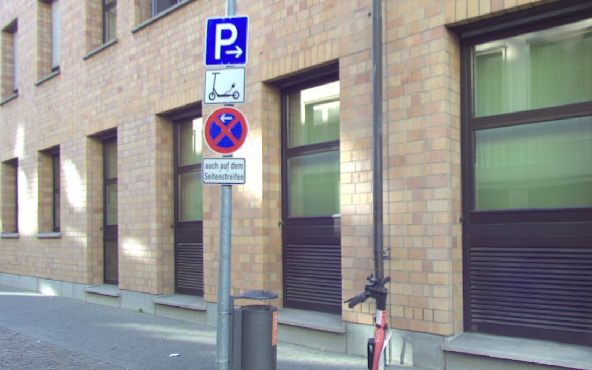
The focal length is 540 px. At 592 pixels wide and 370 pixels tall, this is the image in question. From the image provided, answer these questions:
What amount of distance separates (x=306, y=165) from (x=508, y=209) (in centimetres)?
326

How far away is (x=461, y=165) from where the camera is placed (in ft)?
18.2

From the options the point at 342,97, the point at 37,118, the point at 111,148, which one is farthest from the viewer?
the point at 37,118

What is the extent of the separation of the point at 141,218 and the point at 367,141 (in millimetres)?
5505

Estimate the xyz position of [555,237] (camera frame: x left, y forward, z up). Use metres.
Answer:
(-2.50, 4.95, -0.49)

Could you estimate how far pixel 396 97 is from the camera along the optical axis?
5.90m

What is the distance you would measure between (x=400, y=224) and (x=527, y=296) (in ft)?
4.87

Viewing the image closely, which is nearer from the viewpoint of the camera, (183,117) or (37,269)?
(183,117)

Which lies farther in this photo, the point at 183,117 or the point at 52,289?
the point at 52,289

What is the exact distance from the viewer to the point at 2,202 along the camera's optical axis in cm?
1647

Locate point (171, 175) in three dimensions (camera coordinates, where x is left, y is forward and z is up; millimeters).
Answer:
(2214, 9995, 160)

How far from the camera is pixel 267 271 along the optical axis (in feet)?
24.6

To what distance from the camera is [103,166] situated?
1226 cm

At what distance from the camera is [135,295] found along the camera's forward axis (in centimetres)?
1023

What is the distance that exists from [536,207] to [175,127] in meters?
6.93

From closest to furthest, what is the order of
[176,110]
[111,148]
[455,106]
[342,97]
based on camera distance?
[455,106], [342,97], [176,110], [111,148]

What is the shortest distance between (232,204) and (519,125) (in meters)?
4.26

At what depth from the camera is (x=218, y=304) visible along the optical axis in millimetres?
8203

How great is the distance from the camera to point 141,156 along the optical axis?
1019 centimetres

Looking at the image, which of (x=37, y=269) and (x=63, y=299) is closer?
(x=63, y=299)

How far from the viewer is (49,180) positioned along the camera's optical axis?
14.4 m

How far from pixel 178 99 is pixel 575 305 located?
271 inches

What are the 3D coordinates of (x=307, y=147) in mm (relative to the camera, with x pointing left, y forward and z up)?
(-177, 7489, 501)
